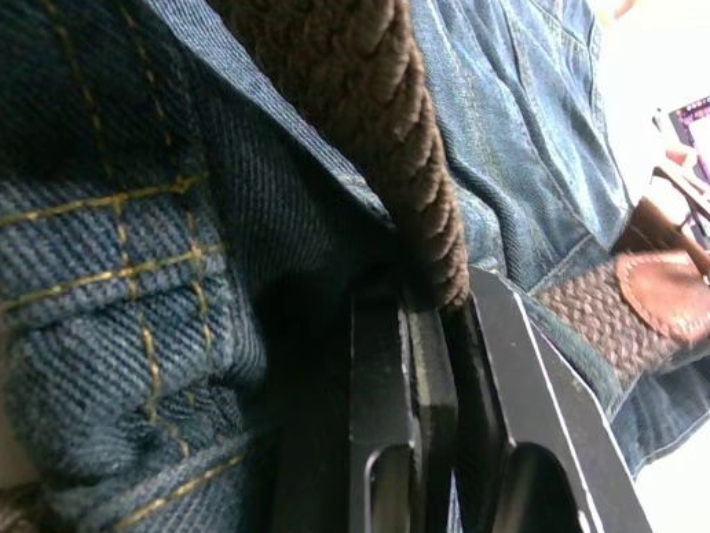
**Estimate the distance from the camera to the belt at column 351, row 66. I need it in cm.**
5.7 cm

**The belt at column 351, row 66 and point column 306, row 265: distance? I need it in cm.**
3.4 cm

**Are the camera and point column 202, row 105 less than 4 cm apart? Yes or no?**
No

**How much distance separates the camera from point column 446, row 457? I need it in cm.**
6.2 cm

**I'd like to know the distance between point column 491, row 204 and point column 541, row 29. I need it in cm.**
15.3 cm

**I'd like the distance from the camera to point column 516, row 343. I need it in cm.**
6.6 cm

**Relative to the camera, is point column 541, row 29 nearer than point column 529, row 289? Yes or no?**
No

